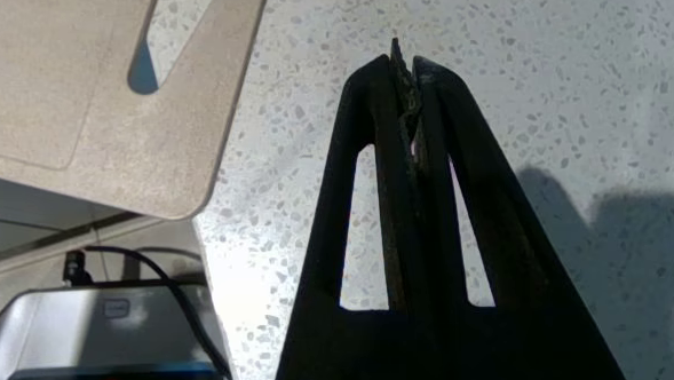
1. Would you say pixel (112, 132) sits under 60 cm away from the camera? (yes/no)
yes
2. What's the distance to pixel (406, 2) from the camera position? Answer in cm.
around 30.1 cm
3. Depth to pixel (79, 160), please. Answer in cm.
around 28.5 cm
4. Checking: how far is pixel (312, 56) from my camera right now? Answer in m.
around 0.302 m
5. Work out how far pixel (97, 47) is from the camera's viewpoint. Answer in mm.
around 288 mm
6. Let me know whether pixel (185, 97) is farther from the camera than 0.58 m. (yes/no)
no
